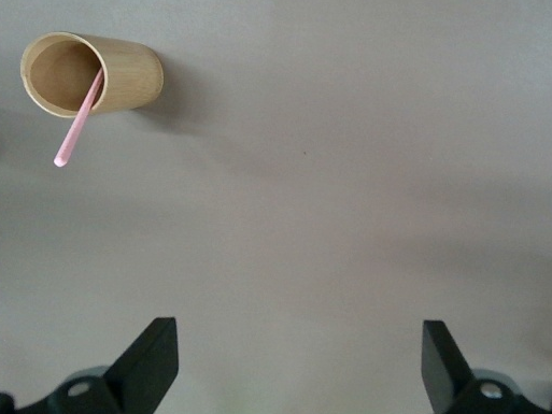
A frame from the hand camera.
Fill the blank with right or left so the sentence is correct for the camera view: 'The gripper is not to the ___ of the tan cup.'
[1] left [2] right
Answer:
[1]
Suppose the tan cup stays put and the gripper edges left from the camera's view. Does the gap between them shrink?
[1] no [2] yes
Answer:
[2]
